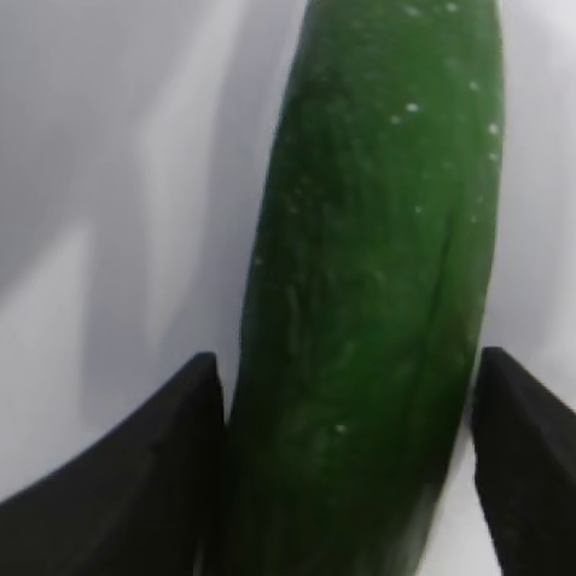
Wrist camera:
**Which horizontal and vertical shift centers the end effector on the cucumber in cm? Reply in plain English.**
In the plane perpendicular to the gripper's axis, the tool must move to align with the cucumber by 0.4 cm right and 3.7 cm up.

